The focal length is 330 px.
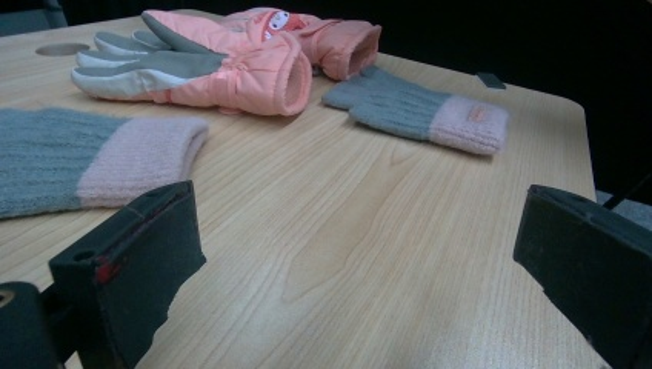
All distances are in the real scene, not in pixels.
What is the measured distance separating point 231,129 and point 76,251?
0.664ft

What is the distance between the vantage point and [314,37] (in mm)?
324

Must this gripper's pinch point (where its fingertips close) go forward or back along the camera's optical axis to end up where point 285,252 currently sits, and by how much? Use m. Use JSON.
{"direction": "forward", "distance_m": 0.049}

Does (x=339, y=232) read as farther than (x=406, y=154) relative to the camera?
No

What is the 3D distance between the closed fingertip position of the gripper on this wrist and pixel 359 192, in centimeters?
9.1

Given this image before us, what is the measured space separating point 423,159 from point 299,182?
95 mm

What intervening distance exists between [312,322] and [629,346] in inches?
3.84

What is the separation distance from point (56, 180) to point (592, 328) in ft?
0.75

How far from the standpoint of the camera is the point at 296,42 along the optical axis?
0.880 feet

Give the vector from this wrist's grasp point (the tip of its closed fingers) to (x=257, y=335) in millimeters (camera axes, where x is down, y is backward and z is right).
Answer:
(52, -15, -36)

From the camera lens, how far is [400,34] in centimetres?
59.5

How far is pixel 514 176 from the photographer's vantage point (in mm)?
231

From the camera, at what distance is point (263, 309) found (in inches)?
5.36

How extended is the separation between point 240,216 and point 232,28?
0.26 m

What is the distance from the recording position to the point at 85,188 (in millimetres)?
173

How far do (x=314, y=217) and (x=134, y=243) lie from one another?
123 mm

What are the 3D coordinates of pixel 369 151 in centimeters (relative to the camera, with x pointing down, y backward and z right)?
(-2.4, -24.2, 3.3)

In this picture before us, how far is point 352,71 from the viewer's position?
342 millimetres

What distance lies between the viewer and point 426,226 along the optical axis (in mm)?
184

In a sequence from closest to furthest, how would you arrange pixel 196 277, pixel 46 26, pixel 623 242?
pixel 623 242 < pixel 196 277 < pixel 46 26

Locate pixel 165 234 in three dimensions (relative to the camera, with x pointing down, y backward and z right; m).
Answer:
(0.011, -0.075, -0.036)

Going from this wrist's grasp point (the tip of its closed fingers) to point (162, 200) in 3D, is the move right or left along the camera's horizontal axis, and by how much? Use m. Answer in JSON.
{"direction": "left", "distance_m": 0.048}

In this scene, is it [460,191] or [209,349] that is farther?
[460,191]

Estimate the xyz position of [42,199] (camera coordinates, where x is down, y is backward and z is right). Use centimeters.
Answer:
(0.8, -16.7, -14.3)

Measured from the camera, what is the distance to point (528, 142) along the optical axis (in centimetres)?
27.3

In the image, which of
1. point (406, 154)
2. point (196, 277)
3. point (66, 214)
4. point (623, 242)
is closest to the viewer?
point (623, 242)

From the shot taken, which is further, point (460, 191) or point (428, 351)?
point (460, 191)
